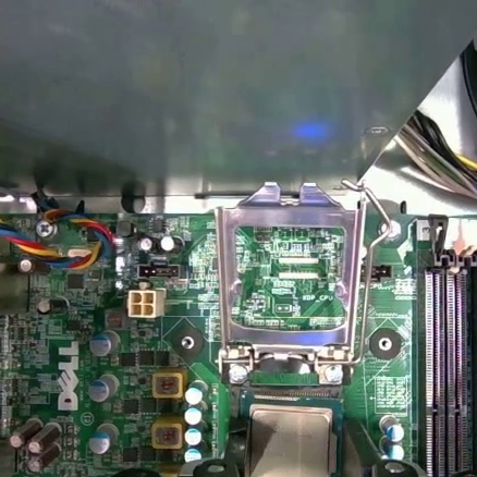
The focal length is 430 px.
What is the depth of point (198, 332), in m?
0.165
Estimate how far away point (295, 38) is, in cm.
6.1
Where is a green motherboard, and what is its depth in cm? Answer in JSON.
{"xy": [75, 327], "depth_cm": 16.5}
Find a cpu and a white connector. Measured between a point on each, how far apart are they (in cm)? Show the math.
Cpu: pixel (290, 448), depth ≈ 15.5 cm
White connector: pixel (144, 302), depth ≈ 15.4 cm
Gap in the image plane ≈ 7.4 cm
Depth gap = 15.5 - 15.4 = 0.1 cm
Straight-line distance = sqrt(gap in the image plane^2 + depth gap^2) = sqrt(7.4^2 + 0.1^2) = 7.4 cm
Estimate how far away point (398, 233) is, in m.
0.165
